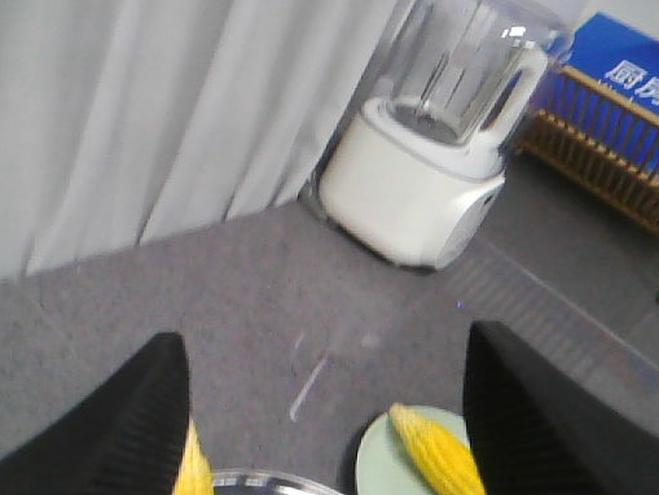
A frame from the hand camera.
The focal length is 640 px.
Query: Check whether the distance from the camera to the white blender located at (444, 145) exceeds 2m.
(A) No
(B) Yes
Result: (A) No
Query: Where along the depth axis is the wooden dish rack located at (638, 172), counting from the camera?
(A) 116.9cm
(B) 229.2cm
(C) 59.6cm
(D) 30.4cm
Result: (A) 116.9cm
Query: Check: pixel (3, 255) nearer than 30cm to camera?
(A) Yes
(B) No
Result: (B) No
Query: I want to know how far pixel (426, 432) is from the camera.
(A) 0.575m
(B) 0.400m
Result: (A) 0.575m
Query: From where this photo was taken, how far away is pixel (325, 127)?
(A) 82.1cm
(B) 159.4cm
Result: (A) 82.1cm
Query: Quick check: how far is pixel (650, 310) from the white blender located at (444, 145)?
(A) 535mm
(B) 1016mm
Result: (A) 535mm
